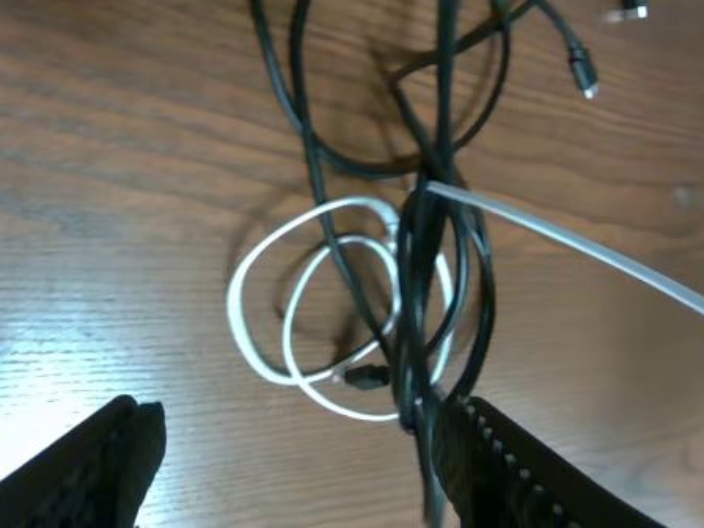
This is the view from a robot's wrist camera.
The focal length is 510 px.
Operator: Should someone push the black plug seen at (640, 8) rightward, as the camera sees it, to bring it within the gripper's reach?
Robot: No.
Operator: To approach the black plug seen at (640, 8) from its side facing away from the gripper, should you come in from the left or right, in the camera's view?
Robot: Right.
Operator: To look directly at the small plug seen at (582, 65), should a person sharing the camera's viewpoint turn left or right?
Robot: Right.
Operator: Should a planner that only sees the right half of the picture be able to grasp the small plug seen at (582, 65)?
Robot: Yes.
